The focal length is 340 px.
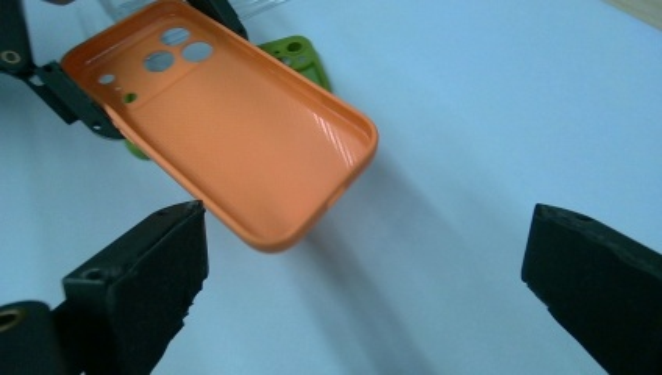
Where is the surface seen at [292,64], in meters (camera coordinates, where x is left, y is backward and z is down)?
(0.029, -0.263, -0.095)

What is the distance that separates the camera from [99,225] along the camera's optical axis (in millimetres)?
221

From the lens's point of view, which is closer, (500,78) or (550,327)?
(550,327)

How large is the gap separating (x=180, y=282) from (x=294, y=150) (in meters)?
0.10

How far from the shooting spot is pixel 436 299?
0.18 m

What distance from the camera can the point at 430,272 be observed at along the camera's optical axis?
0.19m

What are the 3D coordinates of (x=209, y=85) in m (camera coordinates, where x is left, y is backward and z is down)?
(0.062, -0.175, -0.053)

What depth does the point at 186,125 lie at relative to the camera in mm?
165

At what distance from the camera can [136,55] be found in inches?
7.26

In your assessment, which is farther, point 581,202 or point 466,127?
point 466,127

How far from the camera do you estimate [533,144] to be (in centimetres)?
22.6

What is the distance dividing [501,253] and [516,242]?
1.1cm

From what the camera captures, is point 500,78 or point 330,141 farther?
point 500,78

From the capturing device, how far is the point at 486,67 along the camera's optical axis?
26.3cm

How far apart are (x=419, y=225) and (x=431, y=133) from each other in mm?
71

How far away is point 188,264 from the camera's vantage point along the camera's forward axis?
6.7 cm

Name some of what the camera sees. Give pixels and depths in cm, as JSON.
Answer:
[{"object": "orange case", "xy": [227, 132], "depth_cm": 16.3}]

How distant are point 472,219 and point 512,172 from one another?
0.04 m
